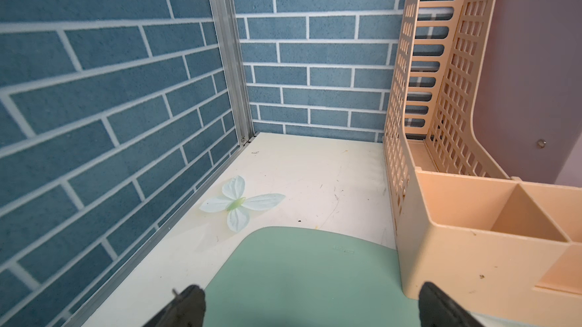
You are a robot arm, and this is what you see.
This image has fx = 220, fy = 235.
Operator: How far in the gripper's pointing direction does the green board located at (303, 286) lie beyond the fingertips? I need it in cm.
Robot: Roughly 7.5 centimeters.
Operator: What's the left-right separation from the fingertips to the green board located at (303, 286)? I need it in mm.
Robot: 10 millimeters left.
